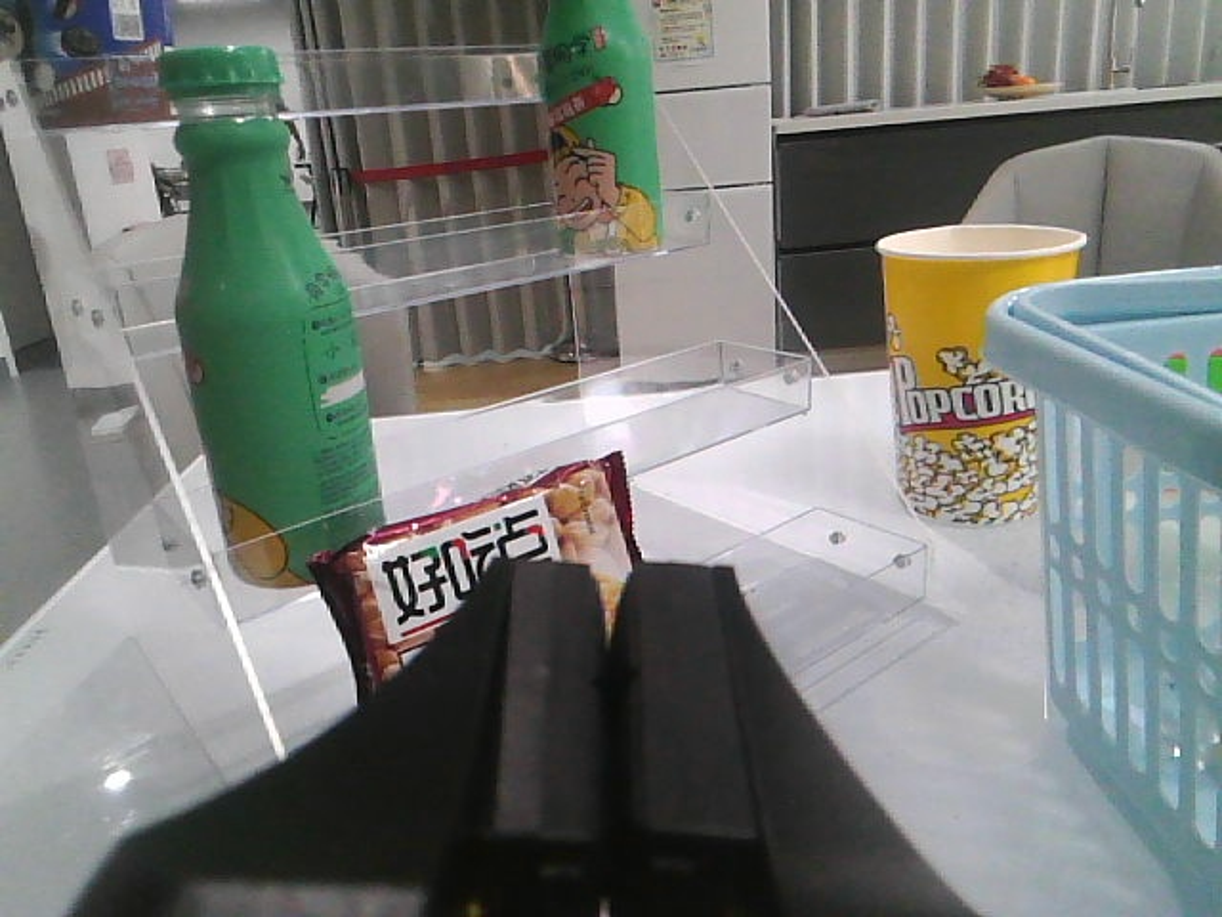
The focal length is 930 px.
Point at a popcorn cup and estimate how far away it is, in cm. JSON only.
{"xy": [965, 419], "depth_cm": 57.7}
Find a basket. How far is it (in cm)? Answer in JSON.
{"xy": [1117, 354], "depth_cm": 29.6}
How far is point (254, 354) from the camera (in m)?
0.35
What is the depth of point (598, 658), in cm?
9.8
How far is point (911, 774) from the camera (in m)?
0.39
